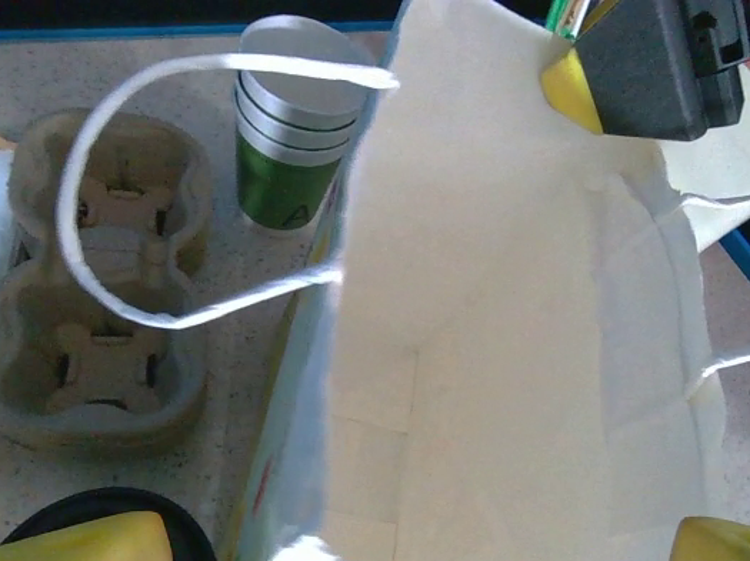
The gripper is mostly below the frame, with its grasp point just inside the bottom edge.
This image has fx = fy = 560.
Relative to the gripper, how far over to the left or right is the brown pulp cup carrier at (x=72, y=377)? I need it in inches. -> Best guess: 7.6 inches to the left.
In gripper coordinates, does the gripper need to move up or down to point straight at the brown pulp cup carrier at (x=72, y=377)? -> Move down.
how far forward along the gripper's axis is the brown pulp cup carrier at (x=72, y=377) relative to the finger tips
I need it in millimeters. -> 195 millimeters from the fingertips.
